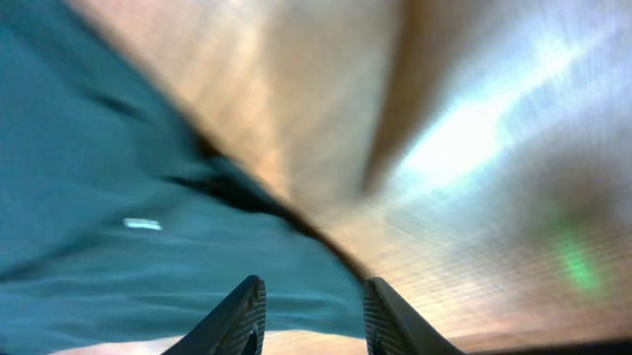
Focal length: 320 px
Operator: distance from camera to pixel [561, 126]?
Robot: 7.4cm.
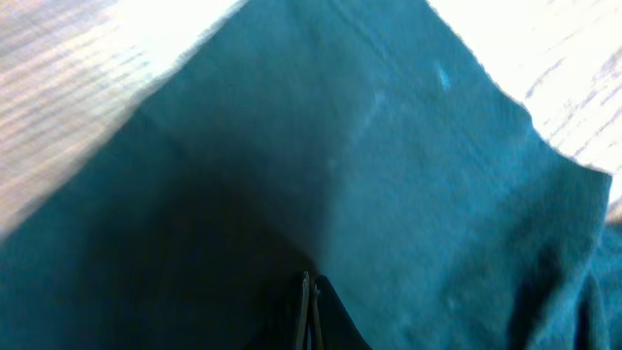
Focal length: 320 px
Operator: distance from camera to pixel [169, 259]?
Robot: 9.6cm.
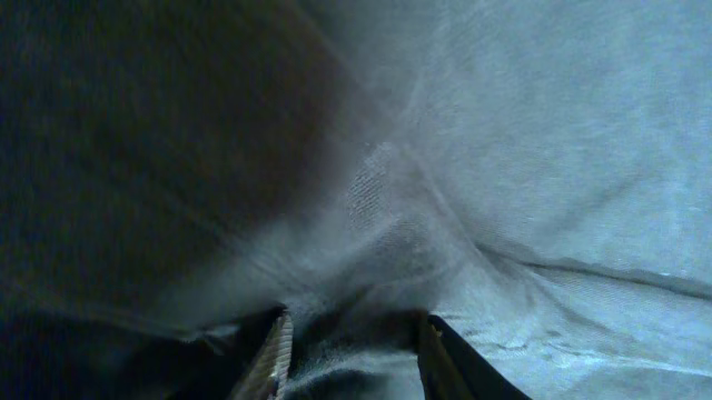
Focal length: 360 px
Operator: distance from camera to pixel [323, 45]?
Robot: 7.8cm.
